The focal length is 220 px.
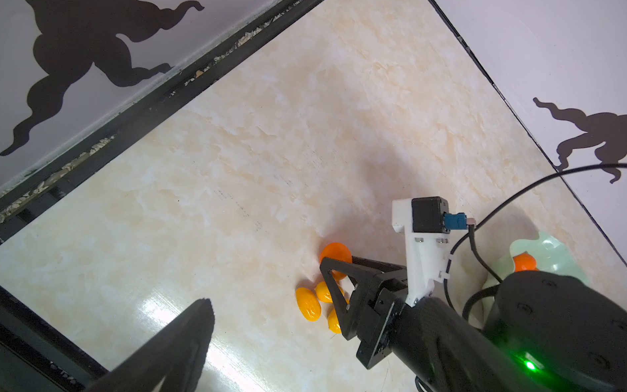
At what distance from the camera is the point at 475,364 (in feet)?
0.216

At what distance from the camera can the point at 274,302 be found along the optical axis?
27.6 cm

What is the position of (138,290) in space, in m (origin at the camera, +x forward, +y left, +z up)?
(0.235, 0.179, -0.090)

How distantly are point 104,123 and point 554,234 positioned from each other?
0.800 metres

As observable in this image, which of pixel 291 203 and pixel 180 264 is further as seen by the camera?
pixel 291 203

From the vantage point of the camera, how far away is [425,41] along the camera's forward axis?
1.346 ft

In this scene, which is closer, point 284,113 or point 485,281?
point 284,113

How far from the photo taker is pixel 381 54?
37.2cm

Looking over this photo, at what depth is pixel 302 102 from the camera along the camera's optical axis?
12.40 inches

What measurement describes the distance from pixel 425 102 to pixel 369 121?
0.130 meters

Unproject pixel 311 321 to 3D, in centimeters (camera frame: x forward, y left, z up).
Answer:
(28.7, 0.2, -14.7)

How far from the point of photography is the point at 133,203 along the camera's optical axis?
0.240 m

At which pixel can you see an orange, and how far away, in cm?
[334,252], 27.9 cm

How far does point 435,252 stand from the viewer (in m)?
0.207

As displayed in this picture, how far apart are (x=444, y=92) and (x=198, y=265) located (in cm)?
48.1

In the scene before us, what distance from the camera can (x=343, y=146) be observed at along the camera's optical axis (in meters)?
0.329

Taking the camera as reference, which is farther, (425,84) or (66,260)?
(425,84)

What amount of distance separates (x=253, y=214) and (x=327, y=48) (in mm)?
261
